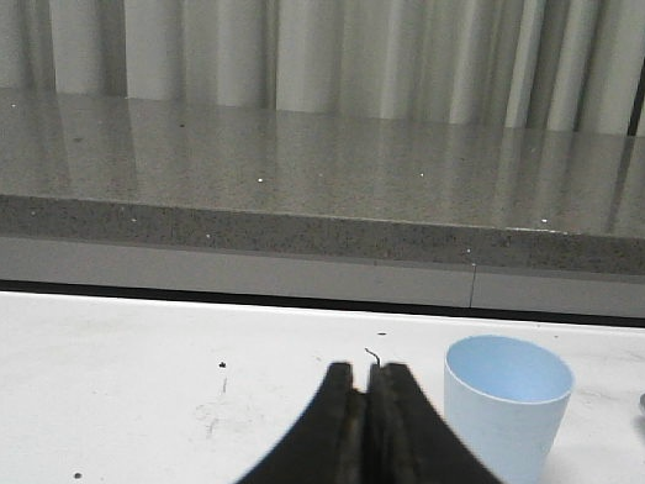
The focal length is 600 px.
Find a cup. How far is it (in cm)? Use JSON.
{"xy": [506, 406], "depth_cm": 33.0}
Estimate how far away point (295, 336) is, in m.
0.54
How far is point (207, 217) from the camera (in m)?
0.56
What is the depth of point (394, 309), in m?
0.61
